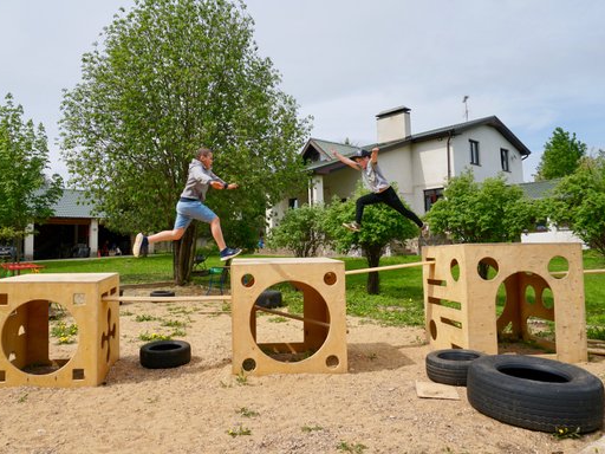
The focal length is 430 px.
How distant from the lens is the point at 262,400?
466 cm

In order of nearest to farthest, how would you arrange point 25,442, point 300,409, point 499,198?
point 25,442 < point 300,409 < point 499,198

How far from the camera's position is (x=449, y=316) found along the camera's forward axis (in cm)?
647

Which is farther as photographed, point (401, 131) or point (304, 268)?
point (401, 131)

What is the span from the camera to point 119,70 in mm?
14070

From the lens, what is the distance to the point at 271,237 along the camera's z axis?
18.0 meters

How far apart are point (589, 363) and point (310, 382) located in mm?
3811

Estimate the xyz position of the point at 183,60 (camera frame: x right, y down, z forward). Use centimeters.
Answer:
(-400, -558, 1439)

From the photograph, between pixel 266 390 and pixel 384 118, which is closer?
pixel 266 390

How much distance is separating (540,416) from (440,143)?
79.4 feet

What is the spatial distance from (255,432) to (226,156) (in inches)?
437

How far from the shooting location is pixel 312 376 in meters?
5.49

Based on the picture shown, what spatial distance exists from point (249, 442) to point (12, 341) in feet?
13.6

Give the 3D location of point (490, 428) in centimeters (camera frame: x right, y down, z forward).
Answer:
(166, 178, 393)

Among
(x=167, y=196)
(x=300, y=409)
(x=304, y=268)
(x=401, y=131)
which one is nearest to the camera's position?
(x=300, y=409)

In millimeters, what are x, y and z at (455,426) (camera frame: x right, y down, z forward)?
(1354, 1769, 3936)

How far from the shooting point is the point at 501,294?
509 inches

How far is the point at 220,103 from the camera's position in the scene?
1505 centimetres

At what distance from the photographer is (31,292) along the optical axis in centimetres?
507

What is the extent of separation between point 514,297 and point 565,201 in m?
3.92

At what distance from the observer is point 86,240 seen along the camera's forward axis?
36404mm

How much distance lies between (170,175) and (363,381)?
11.6 m

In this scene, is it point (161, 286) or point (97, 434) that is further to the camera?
point (161, 286)
